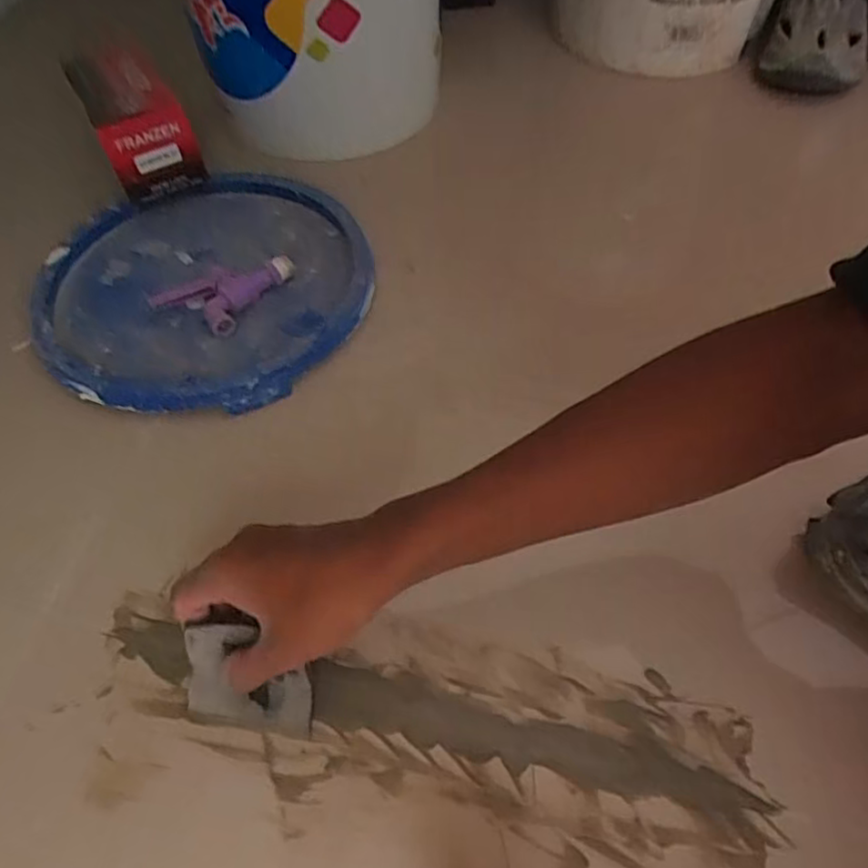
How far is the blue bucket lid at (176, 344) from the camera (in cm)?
59.0
